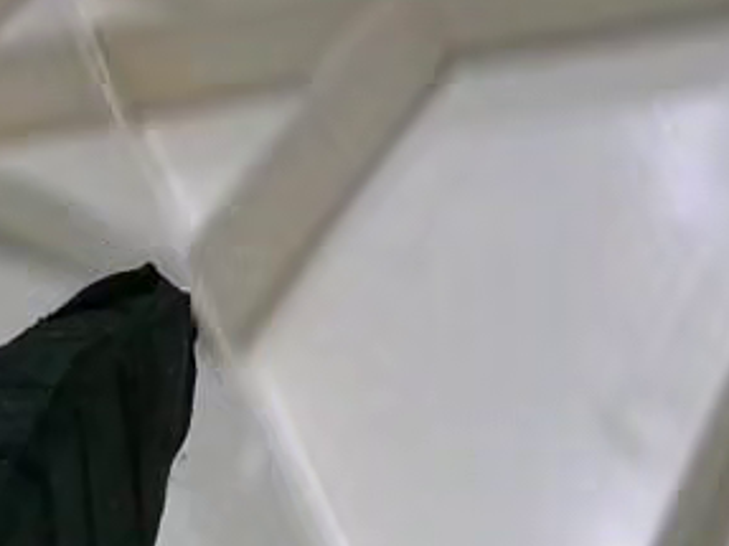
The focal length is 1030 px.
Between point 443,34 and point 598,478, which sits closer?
point 598,478

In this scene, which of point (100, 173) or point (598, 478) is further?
point (100, 173)

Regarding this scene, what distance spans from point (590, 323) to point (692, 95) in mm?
68

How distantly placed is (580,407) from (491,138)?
0.253 ft

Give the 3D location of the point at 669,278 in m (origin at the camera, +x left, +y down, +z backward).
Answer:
(-0.063, 0.001, -0.210)

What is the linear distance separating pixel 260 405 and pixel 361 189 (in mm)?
62

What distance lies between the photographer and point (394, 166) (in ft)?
0.813

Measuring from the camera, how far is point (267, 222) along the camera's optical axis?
0.777 feet

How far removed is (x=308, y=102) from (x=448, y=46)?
1.52 inches

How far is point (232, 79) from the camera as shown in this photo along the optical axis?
0.269m

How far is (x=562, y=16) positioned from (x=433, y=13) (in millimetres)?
33

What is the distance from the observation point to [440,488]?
193 mm

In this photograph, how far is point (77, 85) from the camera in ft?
0.925

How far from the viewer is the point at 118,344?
0.294ft

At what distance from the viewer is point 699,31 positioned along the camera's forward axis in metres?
0.248

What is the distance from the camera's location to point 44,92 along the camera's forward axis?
284 millimetres

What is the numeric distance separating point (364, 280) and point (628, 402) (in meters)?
0.065

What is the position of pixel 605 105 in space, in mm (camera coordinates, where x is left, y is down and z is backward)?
(-58, -41, -244)

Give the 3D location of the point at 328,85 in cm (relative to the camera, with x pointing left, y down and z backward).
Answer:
(0.9, -4.7, -25.5)

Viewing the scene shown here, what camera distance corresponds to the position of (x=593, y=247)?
0.221 metres
